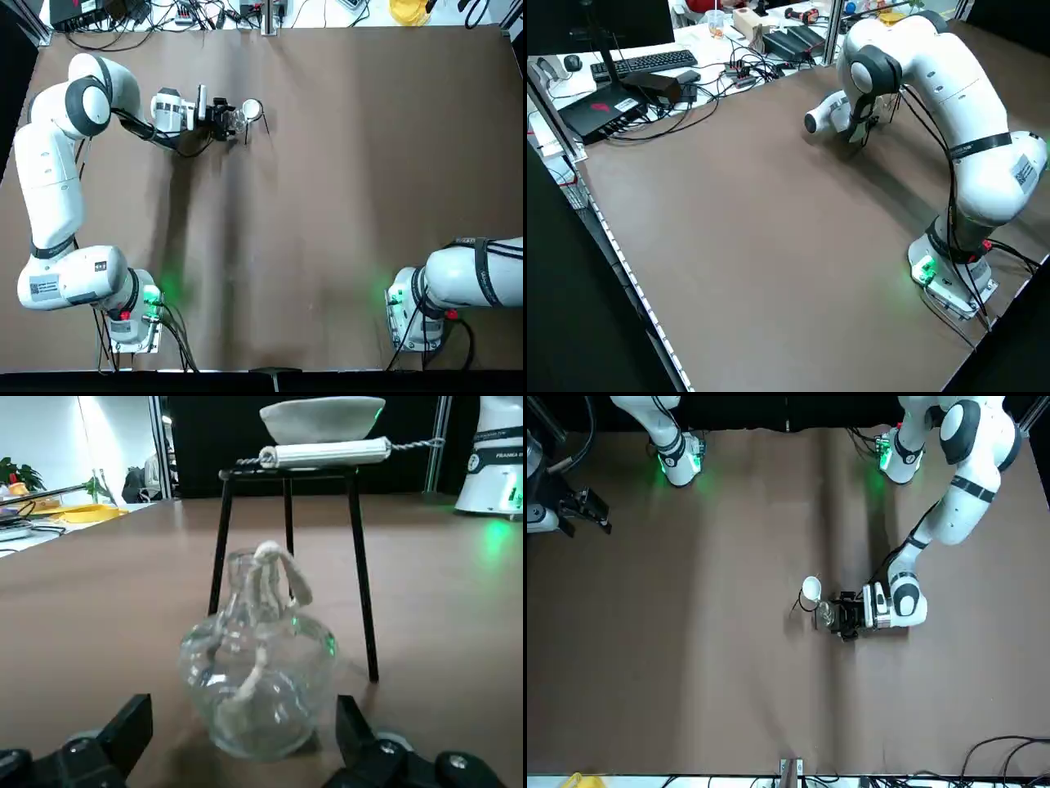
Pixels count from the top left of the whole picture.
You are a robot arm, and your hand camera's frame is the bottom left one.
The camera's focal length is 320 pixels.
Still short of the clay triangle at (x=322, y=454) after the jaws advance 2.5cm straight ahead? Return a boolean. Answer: false
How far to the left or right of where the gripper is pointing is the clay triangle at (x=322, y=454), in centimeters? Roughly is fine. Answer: right by 4
